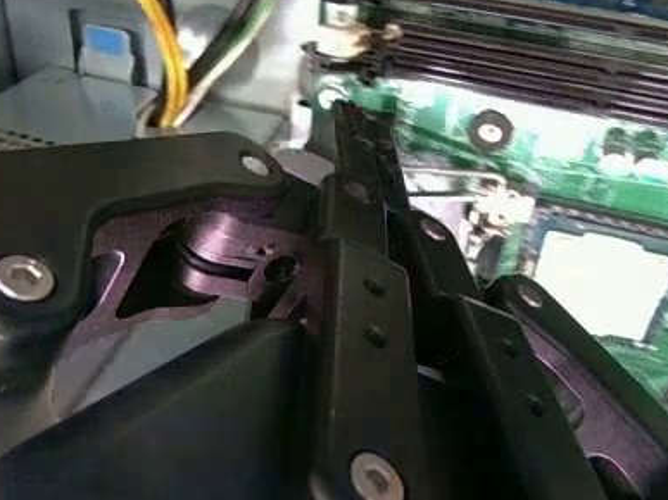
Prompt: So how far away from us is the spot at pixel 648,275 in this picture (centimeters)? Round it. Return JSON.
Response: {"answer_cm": 19}

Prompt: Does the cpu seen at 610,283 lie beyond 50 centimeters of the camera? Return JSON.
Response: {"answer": false}

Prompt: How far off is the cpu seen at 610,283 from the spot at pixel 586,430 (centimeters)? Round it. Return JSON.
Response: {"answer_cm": 9}

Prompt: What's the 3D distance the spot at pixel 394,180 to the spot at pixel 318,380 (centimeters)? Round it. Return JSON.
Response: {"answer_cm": 7}

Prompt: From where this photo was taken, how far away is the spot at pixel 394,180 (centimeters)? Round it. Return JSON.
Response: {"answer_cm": 14}

